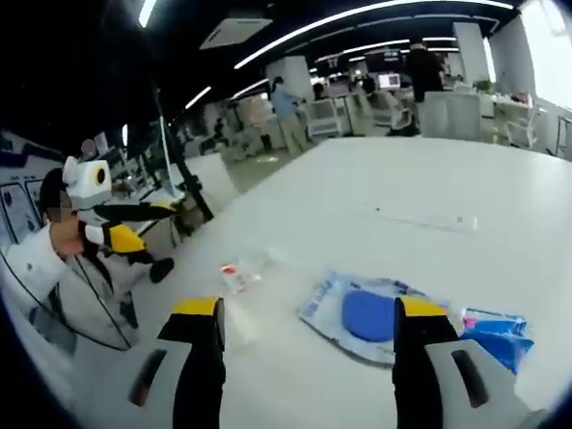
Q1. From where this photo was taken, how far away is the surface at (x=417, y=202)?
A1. approximately 16.2in

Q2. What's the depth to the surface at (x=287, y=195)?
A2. approximately 26.2in

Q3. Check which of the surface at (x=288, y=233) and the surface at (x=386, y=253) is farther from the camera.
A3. the surface at (x=288, y=233)

